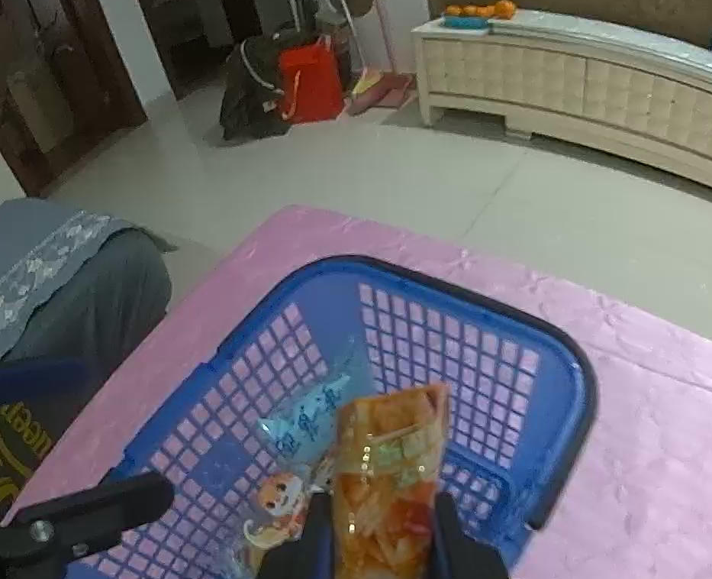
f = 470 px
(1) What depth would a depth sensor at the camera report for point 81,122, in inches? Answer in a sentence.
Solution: From where the picture was taken, point 81,122 is about 106.1 inches away.
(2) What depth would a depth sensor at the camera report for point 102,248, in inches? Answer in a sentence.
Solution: From where the picture was taken, point 102,248 is about 25.3 inches away.
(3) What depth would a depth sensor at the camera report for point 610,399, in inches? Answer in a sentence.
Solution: From where the picture was taken, point 610,399 is about 11.6 inches away.
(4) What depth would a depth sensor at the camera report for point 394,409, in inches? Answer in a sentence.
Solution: From where the picture was taken, point 394,409 is about 3.7 inches away.
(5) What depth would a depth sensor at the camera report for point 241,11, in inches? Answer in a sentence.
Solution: From where the picture was taken, point 241,11 is about 110.9 inches away.
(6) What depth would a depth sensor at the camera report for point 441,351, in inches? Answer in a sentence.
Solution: From where the picture was taken, point 441,351 is about 9.9 inches away.
